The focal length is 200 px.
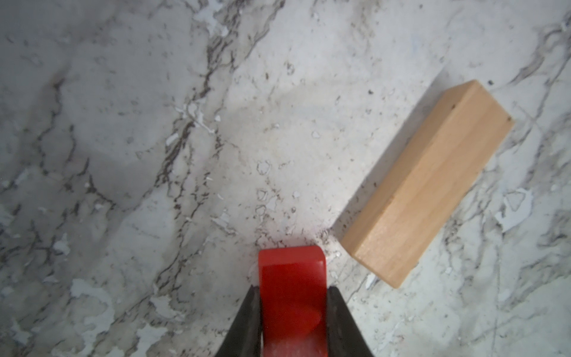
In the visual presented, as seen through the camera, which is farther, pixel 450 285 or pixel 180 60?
pixel 450 285

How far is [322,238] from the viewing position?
0.10 metres

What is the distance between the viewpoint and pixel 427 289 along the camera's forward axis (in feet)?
0.37

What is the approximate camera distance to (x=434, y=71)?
99mm

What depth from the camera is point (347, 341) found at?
6.3 cm

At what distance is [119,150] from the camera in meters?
0.09

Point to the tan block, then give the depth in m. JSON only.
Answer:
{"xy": [433, 185], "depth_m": 0.089}

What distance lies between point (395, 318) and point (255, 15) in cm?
16.1

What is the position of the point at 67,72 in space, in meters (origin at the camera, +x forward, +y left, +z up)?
(0.079, 0.088, 0.041)

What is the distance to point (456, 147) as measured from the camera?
8.9 cm

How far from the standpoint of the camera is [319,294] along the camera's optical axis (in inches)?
3.40

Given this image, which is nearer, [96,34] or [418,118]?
[96,34]

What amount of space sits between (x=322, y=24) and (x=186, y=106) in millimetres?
69

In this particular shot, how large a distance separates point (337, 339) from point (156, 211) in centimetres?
8.8

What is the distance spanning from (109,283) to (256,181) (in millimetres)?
80

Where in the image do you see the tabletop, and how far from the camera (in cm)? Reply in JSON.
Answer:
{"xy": [124, 139], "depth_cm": 8.5}

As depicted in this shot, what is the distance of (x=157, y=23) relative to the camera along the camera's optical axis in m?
0.08

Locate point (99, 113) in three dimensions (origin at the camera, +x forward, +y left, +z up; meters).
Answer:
(0.082, 0.078, 0.027)

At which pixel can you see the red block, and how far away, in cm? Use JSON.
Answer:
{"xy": [292, 278], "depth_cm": 8.5}

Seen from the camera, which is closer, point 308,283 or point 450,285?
point 308,283
